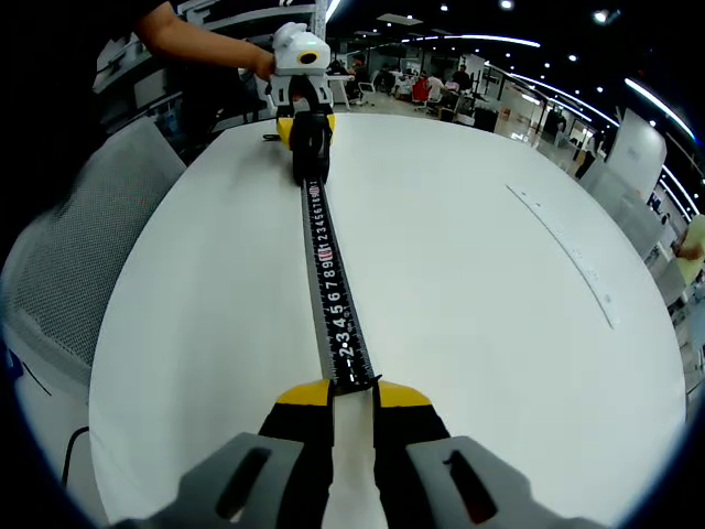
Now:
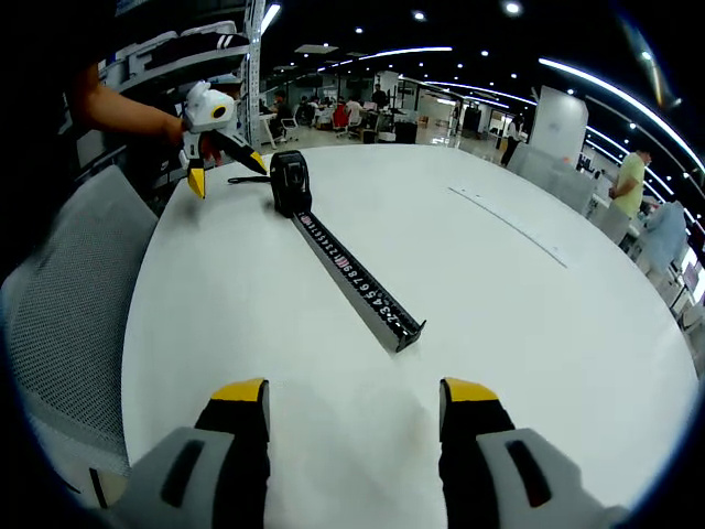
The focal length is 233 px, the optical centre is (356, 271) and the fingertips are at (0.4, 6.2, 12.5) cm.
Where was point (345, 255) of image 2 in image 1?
[332, 246]
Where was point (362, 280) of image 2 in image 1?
[335, 287]
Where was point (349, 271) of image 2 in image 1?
[327, 269]
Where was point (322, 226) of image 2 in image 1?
[325, 202]
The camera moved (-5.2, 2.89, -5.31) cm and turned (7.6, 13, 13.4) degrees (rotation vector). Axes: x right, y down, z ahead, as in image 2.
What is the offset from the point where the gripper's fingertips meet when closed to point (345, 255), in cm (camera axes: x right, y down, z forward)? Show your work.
In image 1: (332, 246)
Lens distortion: small
With the camera's turn undone = (332, 246) rotated by (-7.6, -13, -13.4) degrees = (275, 289)
Parallax in x = 275 − 345 = -70 px
Pixels from centre = 275 − 356 = -81 px
Depth = (focal length × move right − pixels from centre × move ahead) / parallax = (233 × (-5.2) − (-81) × (-5.31)) / (-70) = (-1211.6 − 430.11) / (-70) = -1641.71 / (-70) = 23.5 cm
Right of the camera = (x − centre x) × depth / focal length = (345 − 356) × 23.5 / 233 = -1.1 cm
Down from the camera = (y − centre y) × depth / focal length = (255 − 271) × 23.5 / 233 = -1.6 cm
From the fingertips = (right, down, depth) − fingertips = (-1.1, -1.6, 23.5) − (0.4, 6.2, 12.5) = (-1.5, -7.8, 11.0) cm
Would the fingertips close on that exact spot? no
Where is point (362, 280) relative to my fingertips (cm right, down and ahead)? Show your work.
In image 1: (335, 287)
Lens distortion: small
With the camera's turn undone = (335, 287) rotated by (-7.6, -13, -13.4) degrees = (288, 331)
Parallax in x = 288 − 362 = -74 px
Pixels from centre = 288 − 356 = -68 px
Depth = (focal length × move right − pixels from centre × move ahead) / parallax = (233 × (-5.2) − (-68) × (-5.31)) / (-74) = (-1211.6 − 361.08) / (-74) = -1572.68 / (-74) = 21.3 cm
Right of the camera = (x − centre x) × depth / focal length = (362 − 356) × 21.3 / 233 = 0.5 cm
Down from the camera = (y − centre y) × depth / focal length = (280 − 271) × 21.3 / 233 = 0.8 cm
From the fingertips = (right, down, depth) − fingertips = (0.5, 0.8, 21.3) − (0.4, 6.2, 12.5) = (0.1, -5.4, 8.8) cm
Would the fingertips close on that exact spot? no
